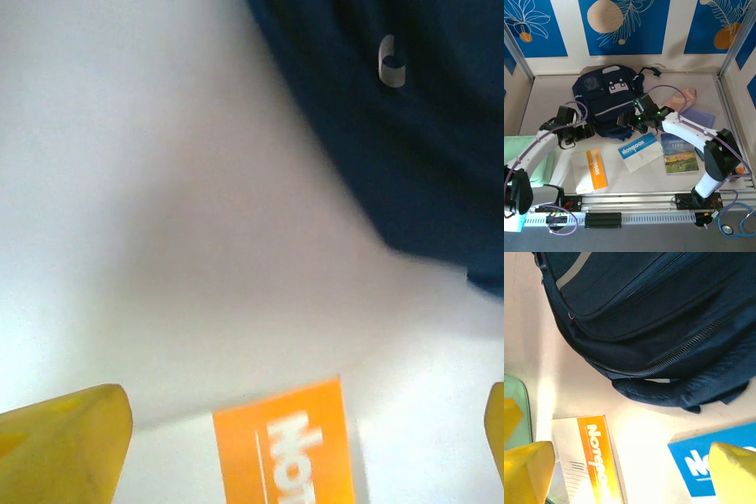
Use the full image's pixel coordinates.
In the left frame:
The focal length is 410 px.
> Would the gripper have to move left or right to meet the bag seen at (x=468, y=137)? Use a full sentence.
For alignment with the bag seen at (x=468, y=137), the direction of travel is right.
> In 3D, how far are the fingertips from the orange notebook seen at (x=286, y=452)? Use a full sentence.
Distance from the claw tips to the orange notebook seen at (x=286, y=452) is estimated at 115 millimetres.
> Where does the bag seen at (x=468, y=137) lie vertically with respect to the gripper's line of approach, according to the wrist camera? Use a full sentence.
On the wrist cam picture, the bag seen at (x=468, y=137) is away from where the fingers aim, vertically, by 43 millimetres up.
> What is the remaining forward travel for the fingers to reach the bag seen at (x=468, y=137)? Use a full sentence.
Along where the gripper points, the separation between its tips and the bag seen at (x=468, y=137) is 96 millimetres.
